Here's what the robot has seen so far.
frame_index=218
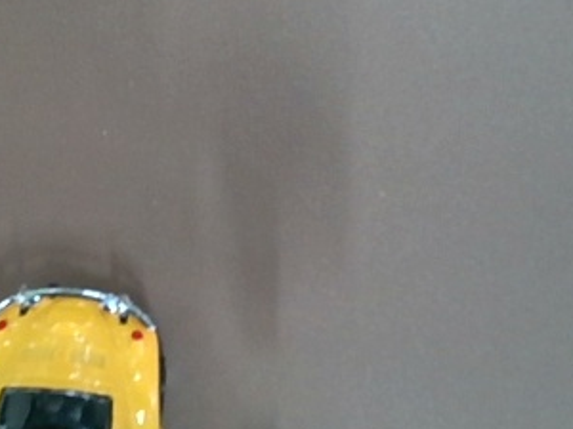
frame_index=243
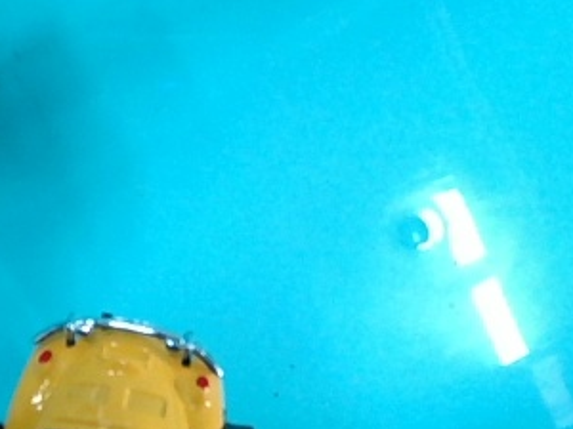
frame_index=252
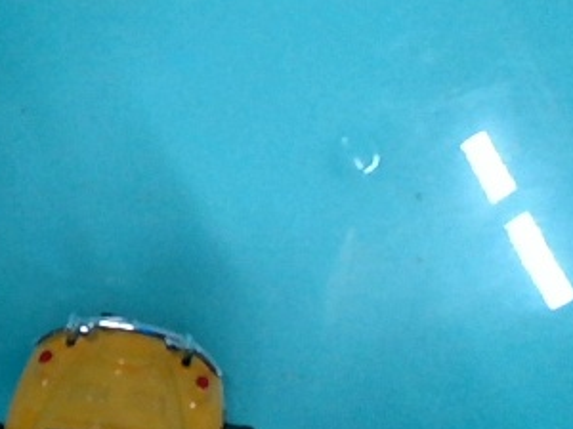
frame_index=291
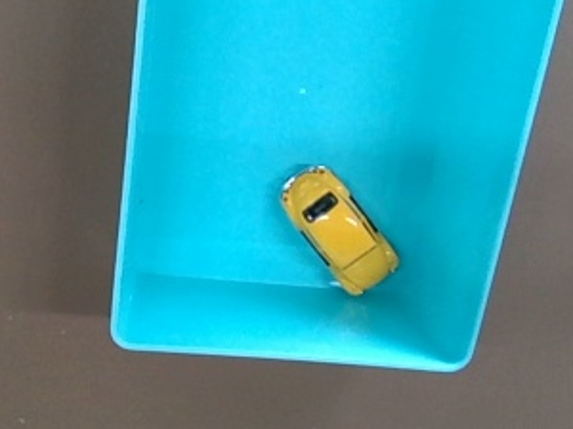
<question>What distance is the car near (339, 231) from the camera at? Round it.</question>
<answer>Around 55 cm</answer>
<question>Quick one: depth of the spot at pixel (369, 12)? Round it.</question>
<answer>Around 53 cm</answer>
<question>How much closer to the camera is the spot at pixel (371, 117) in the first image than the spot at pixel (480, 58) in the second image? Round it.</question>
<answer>5 cm</answer>
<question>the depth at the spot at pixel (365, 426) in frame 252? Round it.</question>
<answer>Around 18 cm</answer>
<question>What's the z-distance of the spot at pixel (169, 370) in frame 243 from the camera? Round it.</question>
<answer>Around 15 cm</answer>
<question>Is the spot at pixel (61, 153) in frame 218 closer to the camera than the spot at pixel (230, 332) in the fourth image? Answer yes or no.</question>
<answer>Yes</answer>
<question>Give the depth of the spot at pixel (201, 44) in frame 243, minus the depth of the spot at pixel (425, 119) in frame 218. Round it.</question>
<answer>4 cm</answer>
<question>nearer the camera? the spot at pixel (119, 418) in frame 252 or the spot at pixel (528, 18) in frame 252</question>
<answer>The spot at pixel (119, 418) in frame 252</answer>
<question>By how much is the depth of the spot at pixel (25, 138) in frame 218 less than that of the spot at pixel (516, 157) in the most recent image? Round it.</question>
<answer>30 cm</answer>
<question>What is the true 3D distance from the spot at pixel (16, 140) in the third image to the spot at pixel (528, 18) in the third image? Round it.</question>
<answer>Around 11 cm</answer>
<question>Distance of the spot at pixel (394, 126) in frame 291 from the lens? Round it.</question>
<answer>Around 56 cm</answer>
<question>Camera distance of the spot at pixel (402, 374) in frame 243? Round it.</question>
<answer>Around 25 cm</answer>
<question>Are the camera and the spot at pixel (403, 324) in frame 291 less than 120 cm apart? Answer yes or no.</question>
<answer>Yes</answer>
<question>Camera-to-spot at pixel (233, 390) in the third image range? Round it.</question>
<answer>Around 17 cm</answer>
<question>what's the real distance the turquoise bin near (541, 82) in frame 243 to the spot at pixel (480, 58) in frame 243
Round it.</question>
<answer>Around 2 cm</answer>
